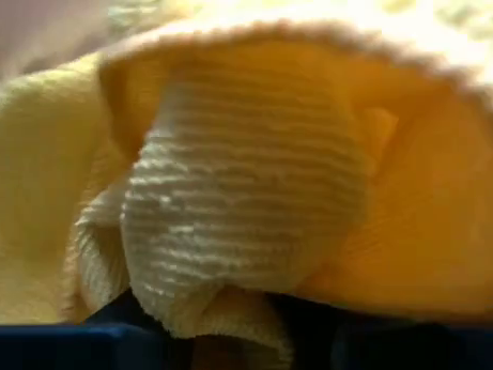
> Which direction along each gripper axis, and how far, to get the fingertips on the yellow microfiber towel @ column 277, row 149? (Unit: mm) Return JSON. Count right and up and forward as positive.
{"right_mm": 3, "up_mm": 41, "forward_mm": -34}
